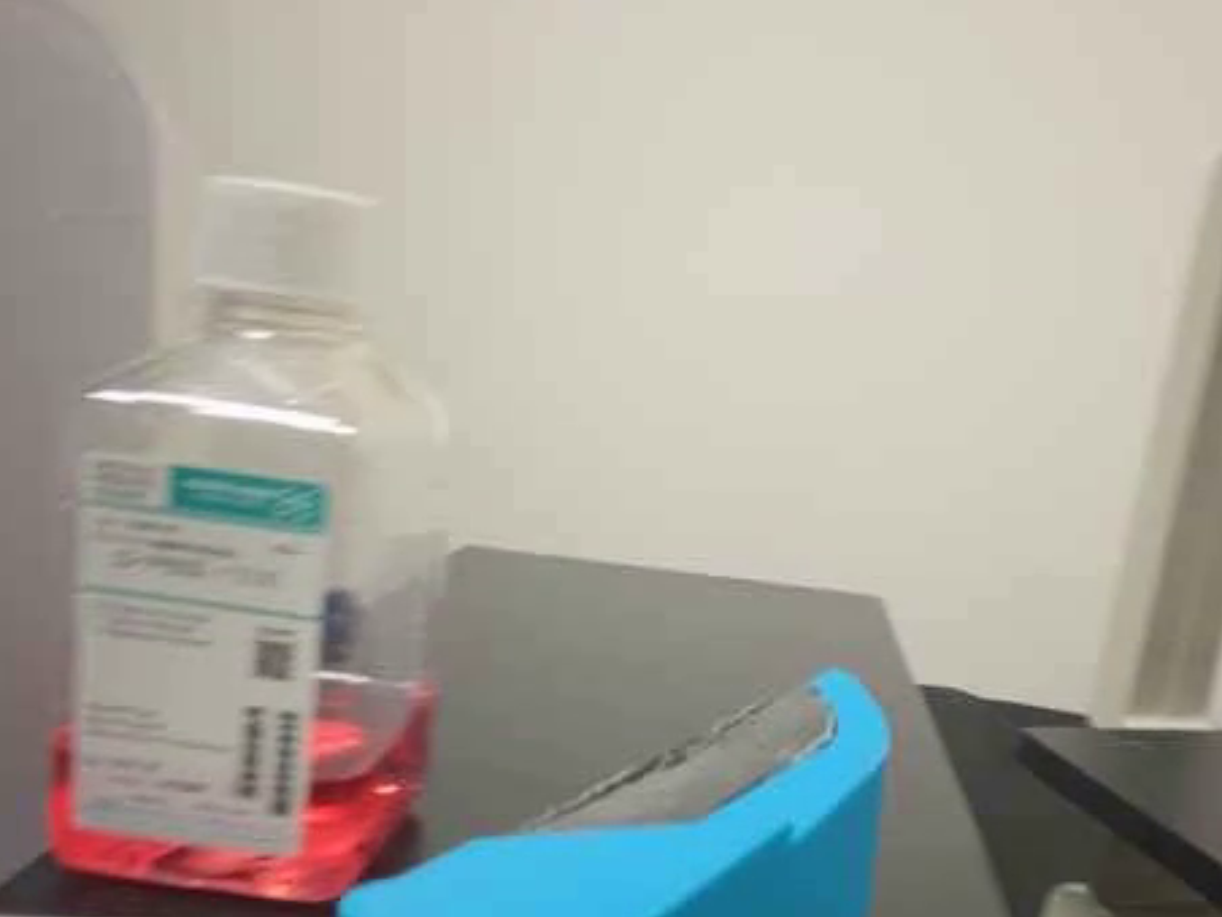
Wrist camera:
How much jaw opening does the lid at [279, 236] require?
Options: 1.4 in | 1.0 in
1.0 in
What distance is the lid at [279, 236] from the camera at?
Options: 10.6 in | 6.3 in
10.6 in
